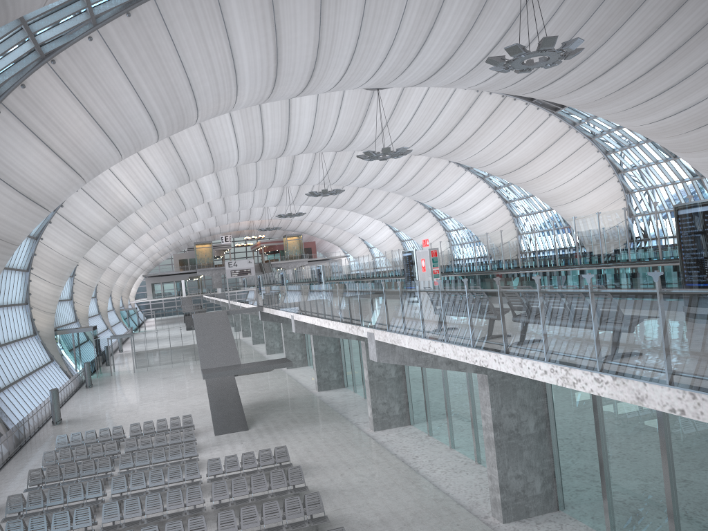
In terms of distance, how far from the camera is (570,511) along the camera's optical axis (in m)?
14.8

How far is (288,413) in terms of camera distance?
2878 centimetres

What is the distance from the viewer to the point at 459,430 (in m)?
20.5

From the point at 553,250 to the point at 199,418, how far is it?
771 inches

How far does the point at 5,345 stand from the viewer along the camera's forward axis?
3543cm

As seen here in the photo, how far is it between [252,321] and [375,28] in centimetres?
3983

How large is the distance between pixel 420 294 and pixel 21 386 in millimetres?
31495

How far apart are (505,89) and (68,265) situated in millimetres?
32794

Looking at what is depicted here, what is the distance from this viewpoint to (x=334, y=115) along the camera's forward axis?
151ft

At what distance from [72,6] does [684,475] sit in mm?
21913

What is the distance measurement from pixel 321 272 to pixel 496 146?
2539 cm

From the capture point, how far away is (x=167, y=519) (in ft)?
52.5

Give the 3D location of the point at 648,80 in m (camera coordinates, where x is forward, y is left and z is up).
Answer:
(35.23, -16.91, 10.63)

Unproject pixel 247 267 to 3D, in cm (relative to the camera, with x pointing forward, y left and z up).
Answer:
(3310, 573, -9)

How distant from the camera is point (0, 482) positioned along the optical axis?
73.2 ft

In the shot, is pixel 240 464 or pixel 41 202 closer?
pixel 240 464

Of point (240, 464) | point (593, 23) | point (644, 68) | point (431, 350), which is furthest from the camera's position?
point (644, 68)

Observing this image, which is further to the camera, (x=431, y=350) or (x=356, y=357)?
(x=356, y=357)

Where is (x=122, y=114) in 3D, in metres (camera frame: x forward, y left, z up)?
(26.32, 9.96, 6.48)

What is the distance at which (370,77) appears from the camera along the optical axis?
3358 cm

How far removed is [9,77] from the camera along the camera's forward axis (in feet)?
70.7

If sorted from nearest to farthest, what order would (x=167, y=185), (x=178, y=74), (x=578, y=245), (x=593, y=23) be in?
(x=578, y=245) → (x=178, y=74) → (x=593, y=23) → (x=167, y=185)

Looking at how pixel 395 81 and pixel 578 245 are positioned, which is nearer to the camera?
pixel 578 245
